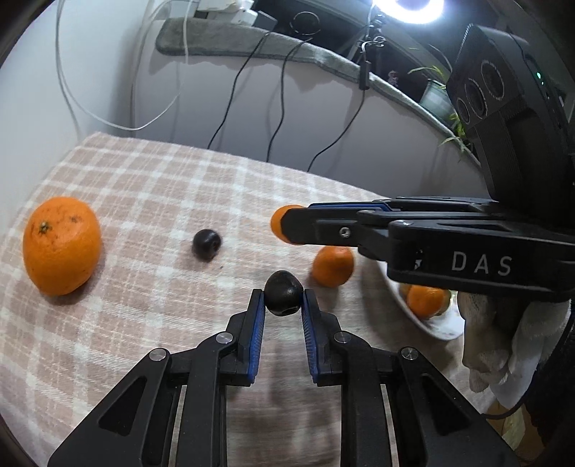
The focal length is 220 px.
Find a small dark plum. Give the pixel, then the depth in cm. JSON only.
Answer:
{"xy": [283, 292], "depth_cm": 11.4}

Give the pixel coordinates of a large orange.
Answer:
(61, 244)

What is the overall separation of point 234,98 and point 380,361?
18.29 inches

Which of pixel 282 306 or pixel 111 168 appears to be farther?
pixel 111 168

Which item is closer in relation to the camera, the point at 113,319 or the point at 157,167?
the point at 113,319

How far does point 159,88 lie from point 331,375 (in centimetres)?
51.1

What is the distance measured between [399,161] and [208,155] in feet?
1.597

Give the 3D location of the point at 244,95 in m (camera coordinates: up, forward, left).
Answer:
(0.285, 0.368, 0.078)

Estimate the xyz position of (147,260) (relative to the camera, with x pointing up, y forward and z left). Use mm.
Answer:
(-17, 148, 106)

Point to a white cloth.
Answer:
(502, 344)

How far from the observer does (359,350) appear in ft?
0.232

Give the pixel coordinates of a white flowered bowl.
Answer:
[436, 329]

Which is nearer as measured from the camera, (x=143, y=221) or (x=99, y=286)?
(x=99, y=286)

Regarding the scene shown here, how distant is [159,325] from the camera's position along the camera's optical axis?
12.3cm

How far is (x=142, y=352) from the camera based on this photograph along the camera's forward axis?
10.4 cm

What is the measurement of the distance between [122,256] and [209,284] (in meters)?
0.076

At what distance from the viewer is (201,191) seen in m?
0.216

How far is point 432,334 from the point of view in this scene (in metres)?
0.154

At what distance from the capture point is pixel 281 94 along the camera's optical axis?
1.228ft

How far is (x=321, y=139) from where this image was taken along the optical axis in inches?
18.04

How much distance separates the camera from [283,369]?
0.430 feet
